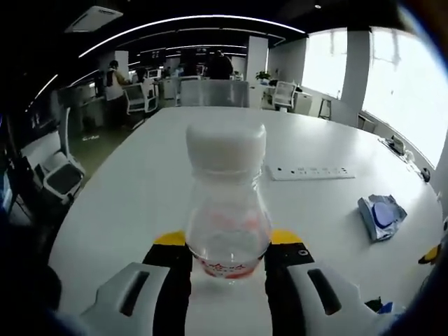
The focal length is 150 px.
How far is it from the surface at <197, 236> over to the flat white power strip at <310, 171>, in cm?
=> About 34.3 cm
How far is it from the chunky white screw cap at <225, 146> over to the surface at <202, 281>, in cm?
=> About 17.4 cm
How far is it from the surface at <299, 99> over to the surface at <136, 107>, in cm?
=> About 325.2 cm
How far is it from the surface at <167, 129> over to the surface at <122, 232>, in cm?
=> About 41.1 cm
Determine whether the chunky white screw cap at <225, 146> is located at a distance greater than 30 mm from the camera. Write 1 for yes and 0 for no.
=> 1
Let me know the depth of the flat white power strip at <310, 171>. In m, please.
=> About 0.331 m
